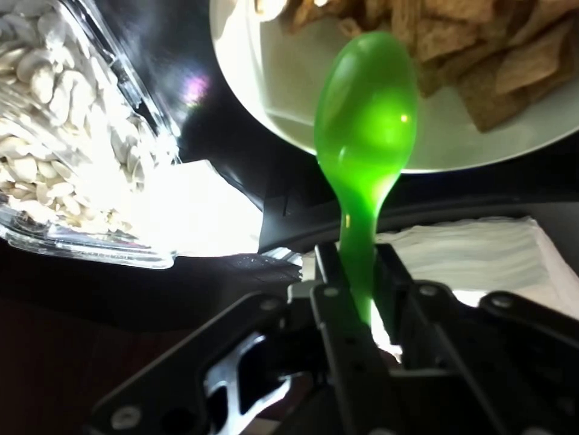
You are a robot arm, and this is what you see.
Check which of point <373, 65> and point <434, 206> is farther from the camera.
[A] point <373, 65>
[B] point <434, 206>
[B] point <434, 206>
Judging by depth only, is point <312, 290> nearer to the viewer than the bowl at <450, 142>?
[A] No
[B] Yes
[B] Yes
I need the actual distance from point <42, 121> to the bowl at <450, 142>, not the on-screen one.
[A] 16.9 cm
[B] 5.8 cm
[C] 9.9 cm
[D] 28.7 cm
[A] 16.9 cm
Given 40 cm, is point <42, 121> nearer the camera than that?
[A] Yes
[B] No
[A] Yes
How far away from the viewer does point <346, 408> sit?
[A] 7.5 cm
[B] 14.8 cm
[A] 7.5 cm
